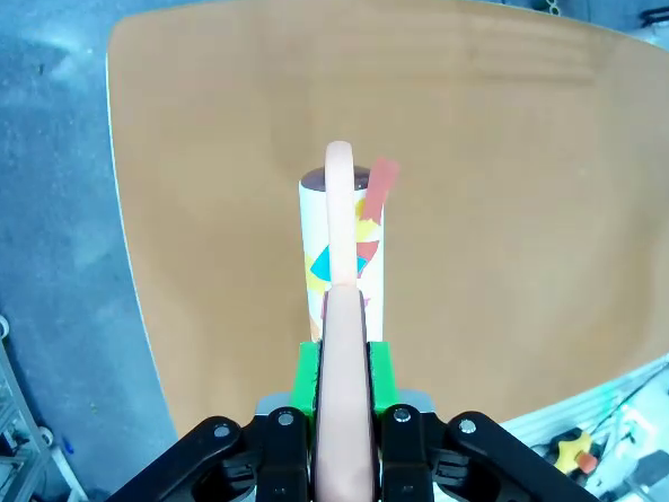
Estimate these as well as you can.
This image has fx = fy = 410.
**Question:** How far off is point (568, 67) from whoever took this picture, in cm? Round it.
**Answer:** Somewhere near 45 centimeters.

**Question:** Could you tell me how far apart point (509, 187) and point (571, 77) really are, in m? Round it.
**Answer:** Close to 0.19 meters.

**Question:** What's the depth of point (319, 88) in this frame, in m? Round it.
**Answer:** It's roughly 0.41 meters from the lens.

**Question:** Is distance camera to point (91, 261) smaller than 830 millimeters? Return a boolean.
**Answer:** false

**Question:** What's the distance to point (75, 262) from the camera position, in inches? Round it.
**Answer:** The camera is 45 inches from point (75, 262).

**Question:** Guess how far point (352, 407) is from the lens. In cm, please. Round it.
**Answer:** Somewhere near 11 centimeters.

